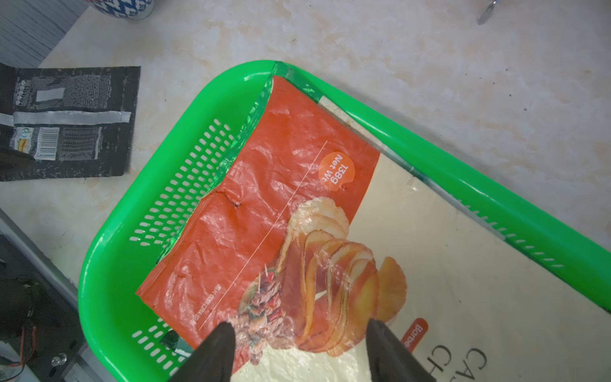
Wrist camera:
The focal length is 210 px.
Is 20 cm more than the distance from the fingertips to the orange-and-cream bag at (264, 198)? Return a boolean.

True

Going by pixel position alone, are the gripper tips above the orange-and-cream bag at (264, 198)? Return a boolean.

False

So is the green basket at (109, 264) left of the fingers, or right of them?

Left

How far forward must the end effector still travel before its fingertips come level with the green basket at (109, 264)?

7 cm

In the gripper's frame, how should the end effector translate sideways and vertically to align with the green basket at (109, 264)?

16 cm to the left; 3 cm down

